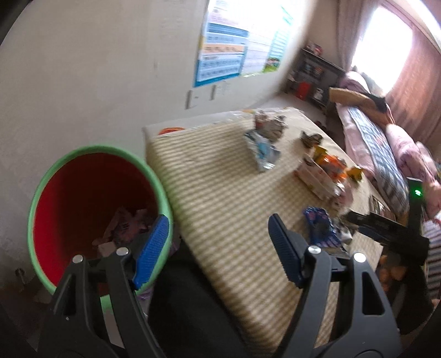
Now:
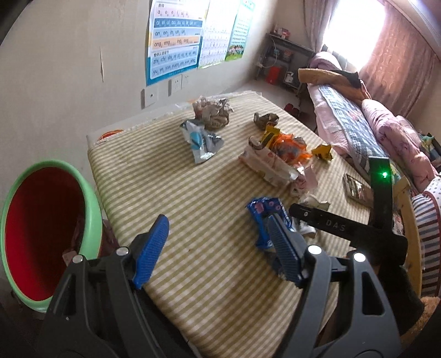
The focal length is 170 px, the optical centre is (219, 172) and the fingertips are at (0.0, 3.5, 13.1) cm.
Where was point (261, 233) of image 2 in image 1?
[312, 237]
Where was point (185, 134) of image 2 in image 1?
[249, 143]
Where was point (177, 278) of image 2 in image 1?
[247, 272]
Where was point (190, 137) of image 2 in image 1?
[256, 146]
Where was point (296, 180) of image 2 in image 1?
[338, 195]
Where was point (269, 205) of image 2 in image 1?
[318, 214]
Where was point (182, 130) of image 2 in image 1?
[245, 139]
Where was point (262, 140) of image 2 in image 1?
[312, 157]
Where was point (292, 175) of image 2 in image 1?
[335, 191]
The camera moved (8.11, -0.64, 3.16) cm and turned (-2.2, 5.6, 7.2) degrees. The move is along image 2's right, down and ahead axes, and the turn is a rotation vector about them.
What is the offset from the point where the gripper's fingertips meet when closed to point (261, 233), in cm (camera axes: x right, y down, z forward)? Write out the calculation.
Match in image 1: (312, 237)
Lens distortion: too large to triangulate
Depth ≈ 20.7 cm
Right of the camera ≈ 5.5 cm
Down from the camera ≈ 7.9 cm
Offset = (right, down, depth) - fingertips = (5.5, 7.9, 20.7) - (0.0, 3.5, 13.1) = (5.5, 4.4, 7.6) cm
Between the fingers? no
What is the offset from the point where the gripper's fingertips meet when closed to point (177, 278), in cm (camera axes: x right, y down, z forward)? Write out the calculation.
Match in image 1: (247, 272)
Lens distortion: too large to triangulate
Depth ≈ 16.6 cm
Right of the camera ≈ -4.8 cm
Down from the camera ≈ 12.3 cm
Offset = (right, down, depth) - fingertips = (-4.8, 12.3, 16.6) - (0.0, 3.5, 13.1) = (-4.8, 8.8, 3.5) cm
Between the fingers? no
